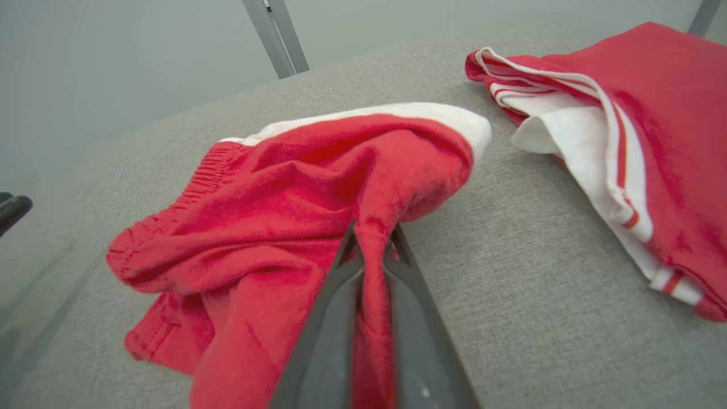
**The spot at 443,216 to the spot at 646,124, how far? In mm, please.**
Best guess: 112 millimeters.

**the depth at the spot at 232,129? In mm, please.**
About 281 millimeters from the camera.

**Need to know if the spot at 89,17 is further from the camera than the spot at 646,124.**
yes

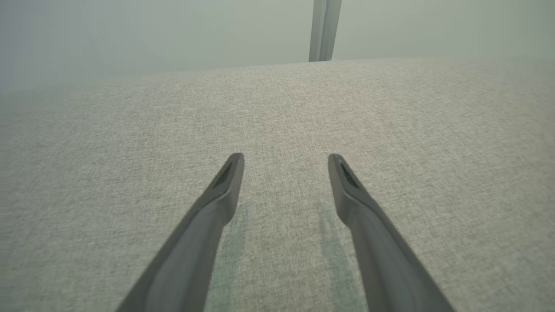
**The spot at 486,78 to the spot at 417,86, how far? In mm, please.**
Best guess: 121 millimeters.

**the depth at the spot at 147,225? In mm, please.**
About 118 millimeters from the camera.

**Need to know if the spot at 293,297 is further from the camera than the spot at 444,111.**
no

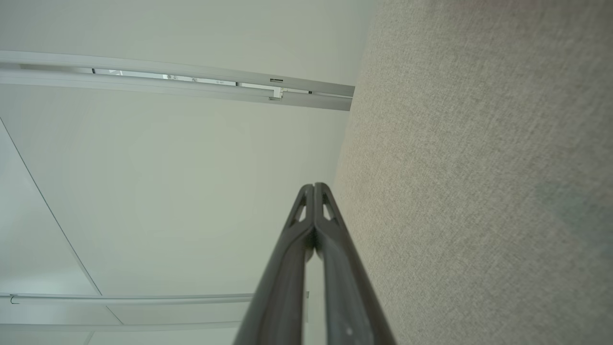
**The spot at 144,143 to the spot at 540,125, how far? In mm, please.**
Best guess: 806 millimeters.

**the depth at the spot at 519,234? In mm, please.**
About 121 millimeters from the camera.

**Need to know if the spot at 144,143 is further from the camera than the spot at 434,219.**
yes

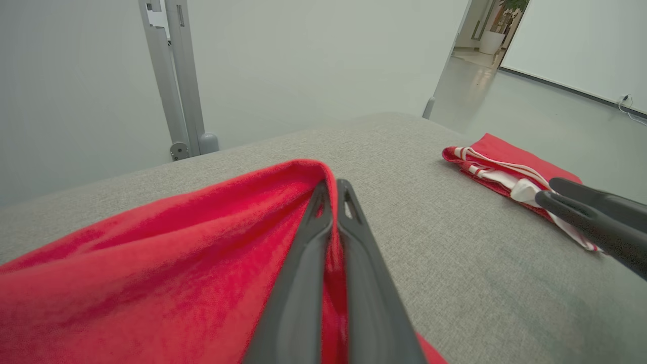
**The spot at 288,18 to the spot at 297,97, how far? In mm, please.**
Best guess: 197 millimeters.

**the depth at the spot at 556,236? In mm, please.**
About 264 millimeters from the camera.

**Need to know if the spot at 453,240 is further from the camera than the spot at 288,18.**
no

